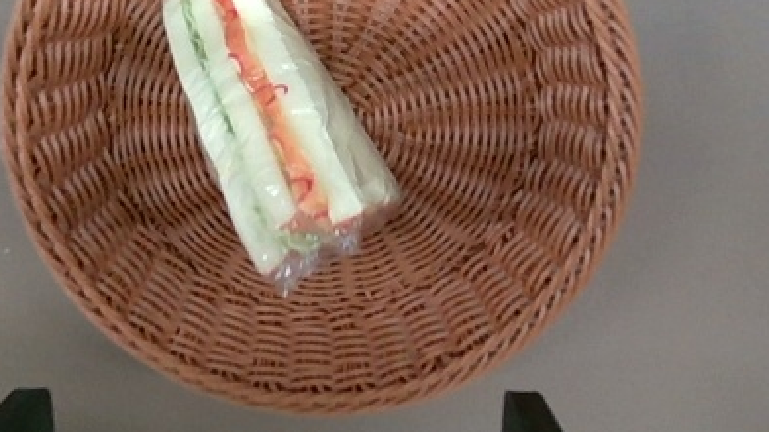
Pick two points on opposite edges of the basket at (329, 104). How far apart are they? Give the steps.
Real span ≈ 28.7 cm
Edges: (0, 104), (640, 104)
Span in pixels = 640 − 0 = 640 px
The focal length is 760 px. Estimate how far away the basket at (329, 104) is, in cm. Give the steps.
Depth = focal length × real span ÷ span in pixels = 760 × 28.7 ÷ 640 = 34.1 cm
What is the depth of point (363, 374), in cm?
39.6
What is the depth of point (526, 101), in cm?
38.5
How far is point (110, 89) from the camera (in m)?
0.39
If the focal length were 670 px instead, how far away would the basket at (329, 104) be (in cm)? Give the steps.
Depth = focal length × real span ÷ span in pixels = 670 × 28.7 ÷ 640 = 30.0 cm
